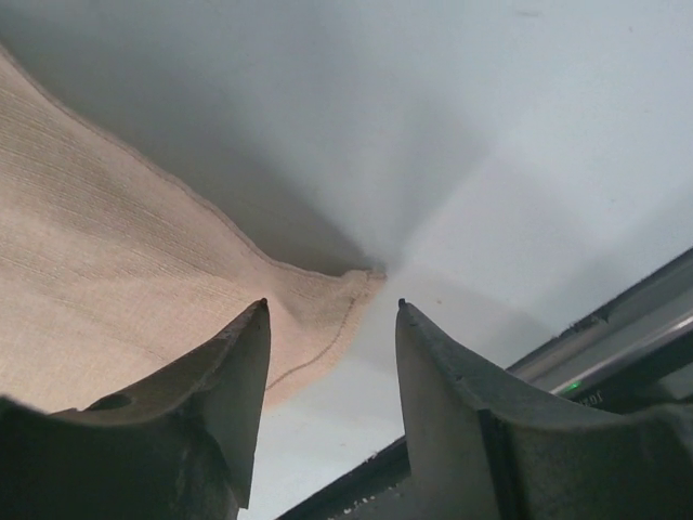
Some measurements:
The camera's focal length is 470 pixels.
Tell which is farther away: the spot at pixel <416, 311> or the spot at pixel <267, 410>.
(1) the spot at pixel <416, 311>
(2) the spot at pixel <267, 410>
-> 2
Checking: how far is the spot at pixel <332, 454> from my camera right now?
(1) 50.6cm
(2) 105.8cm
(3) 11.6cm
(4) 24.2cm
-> 4
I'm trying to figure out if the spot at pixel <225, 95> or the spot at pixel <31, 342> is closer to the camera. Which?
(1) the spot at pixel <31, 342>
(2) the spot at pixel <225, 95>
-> 2
